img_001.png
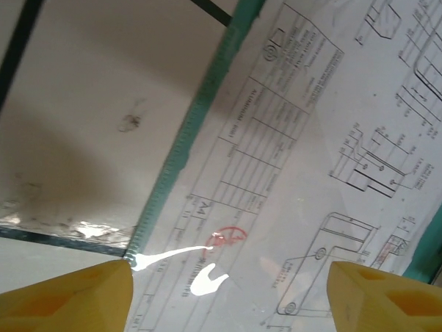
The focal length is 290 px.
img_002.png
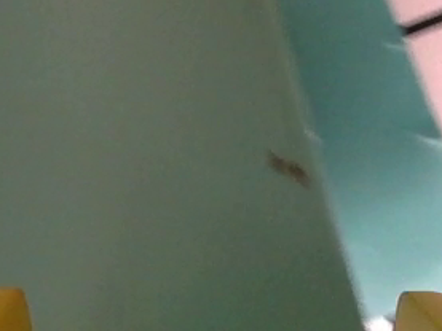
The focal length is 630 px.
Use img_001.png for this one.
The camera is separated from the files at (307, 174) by 14.8 centimeters.
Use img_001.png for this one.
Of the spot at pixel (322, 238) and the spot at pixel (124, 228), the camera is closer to the spot at pixel (124, 228).
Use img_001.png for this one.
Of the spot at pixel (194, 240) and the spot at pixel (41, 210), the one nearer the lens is the spot at pixel (41, 210).
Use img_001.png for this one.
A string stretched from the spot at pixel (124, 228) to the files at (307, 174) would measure 9.1 centimeters.
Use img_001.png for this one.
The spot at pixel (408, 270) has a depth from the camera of 23.2 centimeters.
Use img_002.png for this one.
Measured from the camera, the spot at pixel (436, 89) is 17.0 centimeters away.
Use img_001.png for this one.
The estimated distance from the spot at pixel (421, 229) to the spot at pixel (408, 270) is 3.9 centimeters.
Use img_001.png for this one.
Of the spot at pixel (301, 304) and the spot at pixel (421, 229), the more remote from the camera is the spot at pixel (421, 229).
